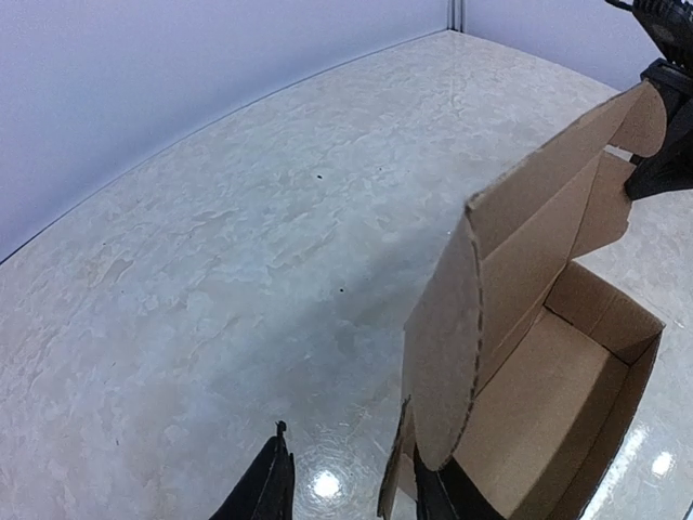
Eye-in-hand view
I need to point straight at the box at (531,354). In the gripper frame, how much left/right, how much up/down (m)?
right: 0.129 m, then down: 0.080 m

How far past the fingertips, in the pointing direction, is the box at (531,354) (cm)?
12.7 cm

